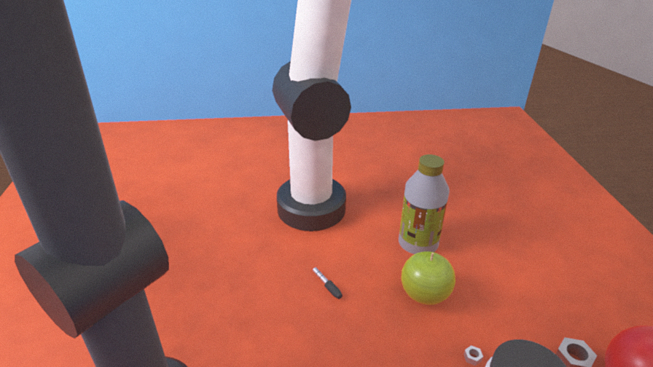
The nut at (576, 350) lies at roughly 19 in from the camera.
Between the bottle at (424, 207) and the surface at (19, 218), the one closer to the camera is the bottle at (424, 207).
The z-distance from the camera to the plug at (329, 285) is 22 in.
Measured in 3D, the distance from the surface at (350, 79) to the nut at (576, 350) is 24 in.
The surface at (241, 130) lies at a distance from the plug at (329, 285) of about 17 in.
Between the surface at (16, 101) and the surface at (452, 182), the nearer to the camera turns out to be the surface at (16, 101).
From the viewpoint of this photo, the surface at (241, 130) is 35 in away.
